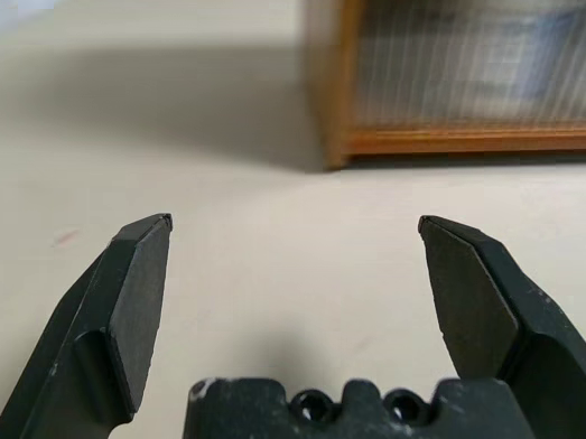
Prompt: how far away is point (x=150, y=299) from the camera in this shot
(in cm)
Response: 8.9 cm

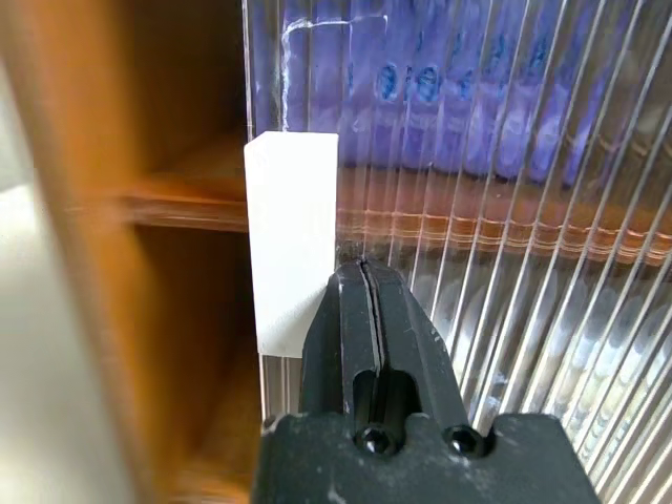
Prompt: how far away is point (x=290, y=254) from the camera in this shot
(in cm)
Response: 9.8 cm

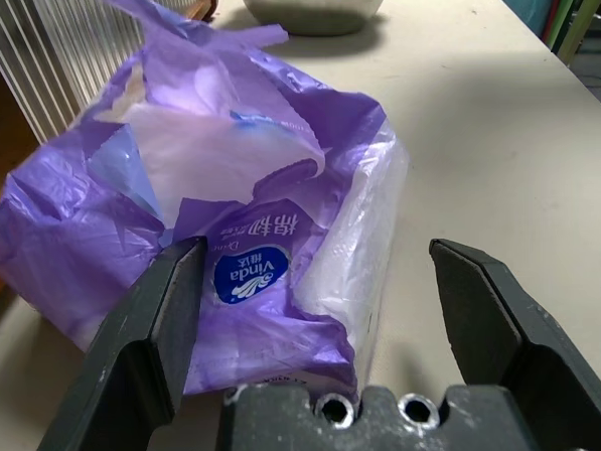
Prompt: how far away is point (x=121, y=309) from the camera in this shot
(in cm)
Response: 7.3 cm

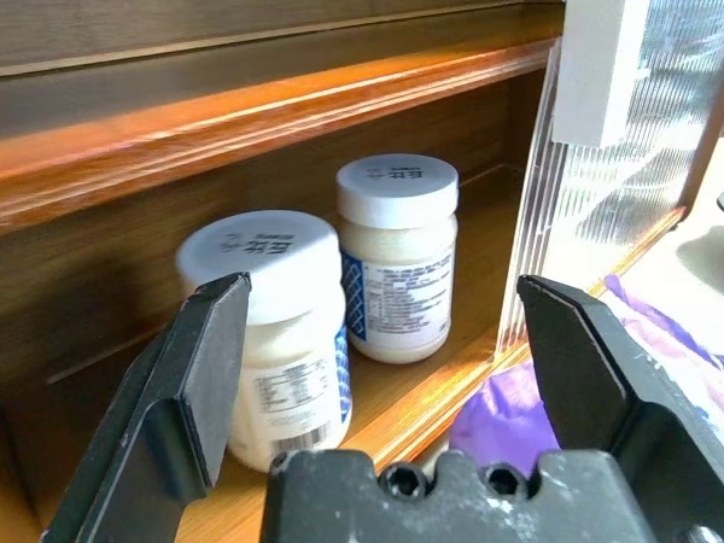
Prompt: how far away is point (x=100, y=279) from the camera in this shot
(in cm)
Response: 26.4 cm

